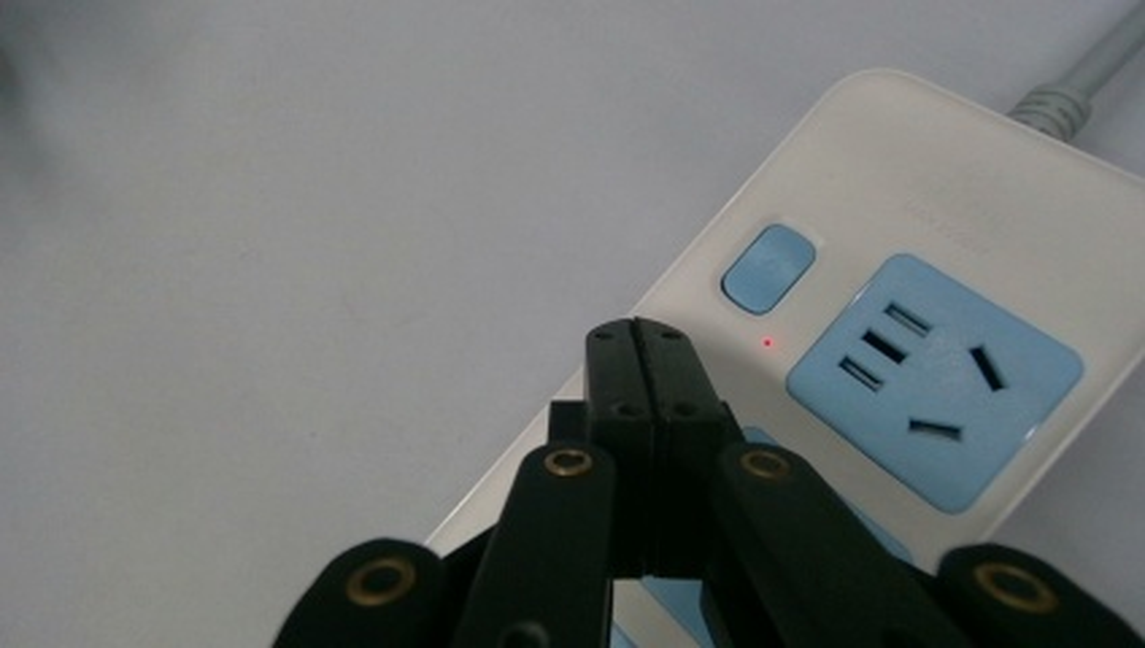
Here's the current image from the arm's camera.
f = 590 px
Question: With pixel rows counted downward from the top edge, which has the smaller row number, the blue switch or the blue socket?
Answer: The blue switch

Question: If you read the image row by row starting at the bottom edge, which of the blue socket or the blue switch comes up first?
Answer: The blue socket

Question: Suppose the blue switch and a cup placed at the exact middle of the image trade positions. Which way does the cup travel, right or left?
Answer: Right

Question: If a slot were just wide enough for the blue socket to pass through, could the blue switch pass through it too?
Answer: Yes

